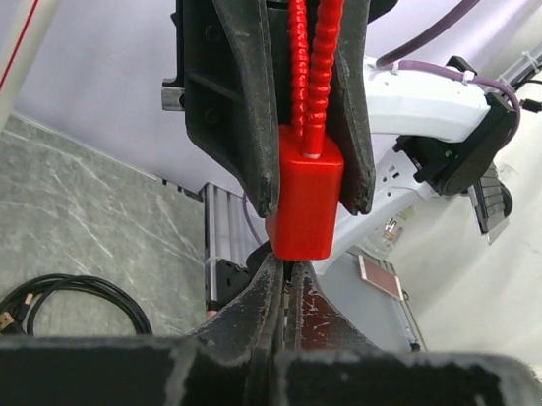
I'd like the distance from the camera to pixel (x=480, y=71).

It's about 76.0 centimeters away.

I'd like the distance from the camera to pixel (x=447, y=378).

It's about 3.1 centimeters away.

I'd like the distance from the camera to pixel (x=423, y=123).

It's about 37.4 centimeters away.

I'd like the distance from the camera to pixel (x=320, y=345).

It's about 7.3 centimeters away.

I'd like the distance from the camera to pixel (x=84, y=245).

It's about 55.4 centimeters away.

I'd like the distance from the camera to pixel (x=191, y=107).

It's about 16.4 centimeters away.

